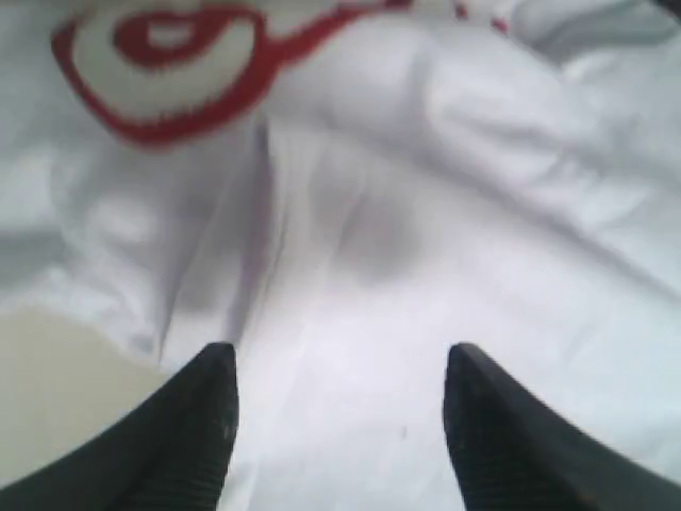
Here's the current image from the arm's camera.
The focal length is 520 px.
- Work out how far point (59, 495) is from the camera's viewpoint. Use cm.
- about 6.2cm
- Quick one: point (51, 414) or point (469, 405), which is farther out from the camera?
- point (51, 414)
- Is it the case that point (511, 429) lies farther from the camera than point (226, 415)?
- no
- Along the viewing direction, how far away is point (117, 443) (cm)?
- about 7.6cm
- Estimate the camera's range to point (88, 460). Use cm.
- about 7.2cm
